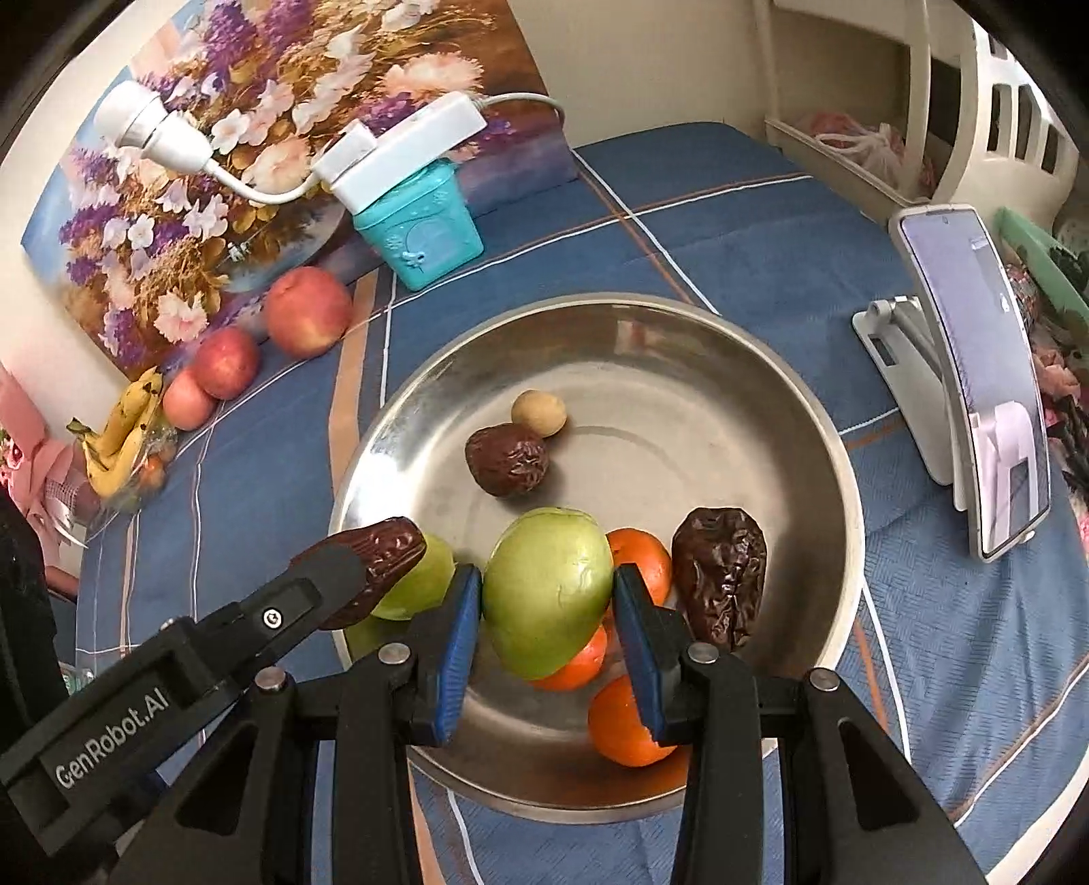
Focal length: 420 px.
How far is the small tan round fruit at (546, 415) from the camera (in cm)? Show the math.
True size ≈ 2.6 cm
Opposite edges: (516, 398), (564, 425)
Size in the image = √((564 − 516)² + (425 − 398)²) = 55 px
Depth = focal length × true size / size in the image = 420 × 2.6 / 55 = 19.9 cm
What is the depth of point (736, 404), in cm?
16.9
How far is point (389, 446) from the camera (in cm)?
20.3
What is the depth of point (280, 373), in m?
0.31
